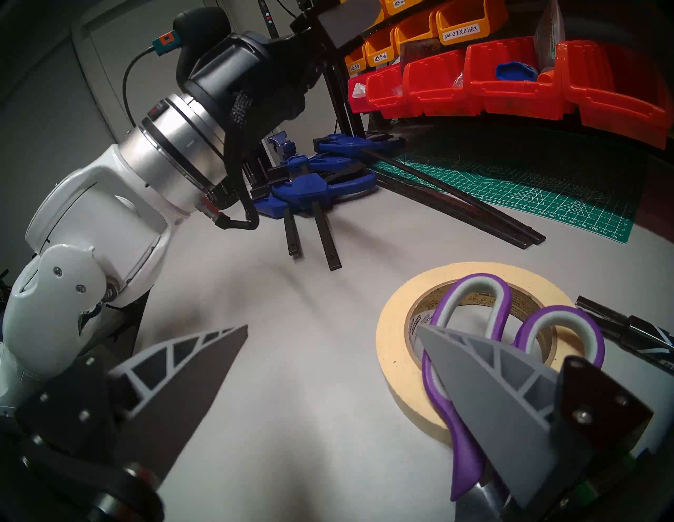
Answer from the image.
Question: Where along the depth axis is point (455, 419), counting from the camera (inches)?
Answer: 3.5 inches.

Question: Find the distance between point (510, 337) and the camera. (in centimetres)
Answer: 14.6 centimetres.

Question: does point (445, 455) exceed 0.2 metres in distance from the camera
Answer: No.

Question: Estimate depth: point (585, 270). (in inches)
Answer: 6.2 inches.

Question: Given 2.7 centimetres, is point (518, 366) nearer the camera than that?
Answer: No.

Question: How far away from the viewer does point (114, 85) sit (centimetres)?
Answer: 140.5 centimetres.

